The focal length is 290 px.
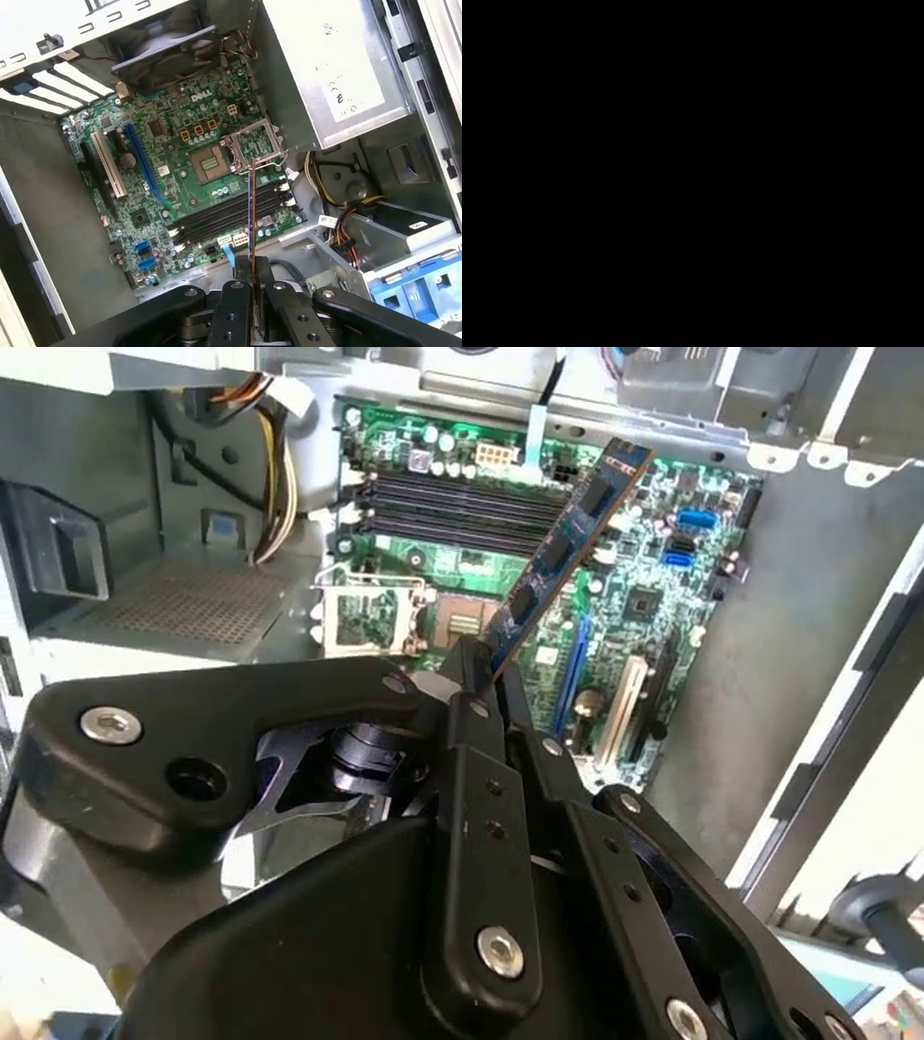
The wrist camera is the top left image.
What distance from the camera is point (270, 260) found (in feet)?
1.261

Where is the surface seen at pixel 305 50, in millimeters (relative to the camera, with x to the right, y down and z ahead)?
(58, -98, 221)

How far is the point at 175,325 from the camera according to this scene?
9.9 centimetres

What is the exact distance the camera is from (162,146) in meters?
0.365

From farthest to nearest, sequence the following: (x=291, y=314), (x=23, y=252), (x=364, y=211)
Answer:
(x=364, y=211), (x=23, y=252), (x=291, y=314)

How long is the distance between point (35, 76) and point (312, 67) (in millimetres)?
237

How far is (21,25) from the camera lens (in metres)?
0.366

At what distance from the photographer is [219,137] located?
0.364 m

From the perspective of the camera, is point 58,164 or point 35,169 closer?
point 35,169

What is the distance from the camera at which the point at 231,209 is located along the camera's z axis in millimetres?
366

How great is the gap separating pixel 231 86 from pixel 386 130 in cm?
18.7

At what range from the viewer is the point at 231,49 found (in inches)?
12.88

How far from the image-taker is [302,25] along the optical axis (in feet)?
0.722

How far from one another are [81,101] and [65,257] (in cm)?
18.3

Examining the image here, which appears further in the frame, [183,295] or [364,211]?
[364,211]

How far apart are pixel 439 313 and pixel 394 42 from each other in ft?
0.700

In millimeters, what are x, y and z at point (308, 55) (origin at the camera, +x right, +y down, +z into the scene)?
(60, -95, 222)

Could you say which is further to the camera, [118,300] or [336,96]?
[118,300]

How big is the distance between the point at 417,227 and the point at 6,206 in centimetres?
32.9

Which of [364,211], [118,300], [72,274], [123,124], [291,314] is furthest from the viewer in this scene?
[123,124]

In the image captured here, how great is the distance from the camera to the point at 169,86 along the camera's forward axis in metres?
0.311

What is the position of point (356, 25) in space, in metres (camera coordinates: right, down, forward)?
(0.098, -0.118, 0.221)

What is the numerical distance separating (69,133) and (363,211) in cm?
36.8
